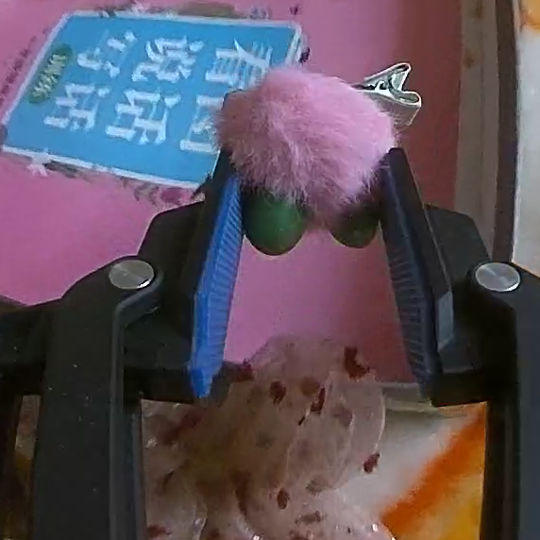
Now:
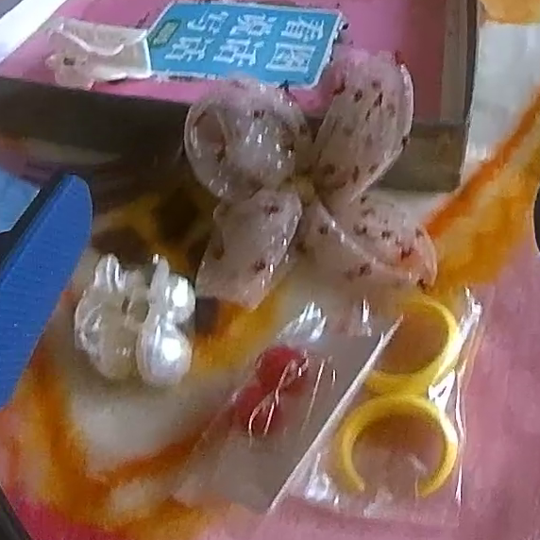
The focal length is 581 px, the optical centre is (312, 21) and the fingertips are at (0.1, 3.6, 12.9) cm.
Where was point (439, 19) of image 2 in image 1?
[450, 24]
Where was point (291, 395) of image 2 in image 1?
out of view
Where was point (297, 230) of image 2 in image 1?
[204, 532]
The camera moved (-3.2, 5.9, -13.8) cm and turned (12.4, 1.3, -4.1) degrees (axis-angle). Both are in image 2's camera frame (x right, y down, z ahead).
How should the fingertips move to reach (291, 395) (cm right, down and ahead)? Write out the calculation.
Match in image 1: out of view, so can't triangulate
Estimated depth ≈ 15.0 cm
Right of the camera ≈ -0.7 cm
Down from the camera ≈ 11.4 cm
Offset = (right, down, depth) - fingertips = (-0.7, 11.4, 15.0) - (0.1, 3.6, 12.9) = (-0.8, 7.8, 2.1) cm
Between the fingers? no
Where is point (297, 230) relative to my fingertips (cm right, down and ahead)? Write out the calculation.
Match in image 1: (204, 532)
Lens distortion: too large to triangulate
Estimated depth ≈ 20.8 cm
Right of the camera ≈ -0.6 cm
Down from the camera ≈ 7.9 cm
Offset = (right, down, depth) - fingertips = (-0.6, 7.9, 20.8) - (0.1, 3.6, 12.9) = (-0.7, 4.3, 7.9) cm
Between the fingers? no
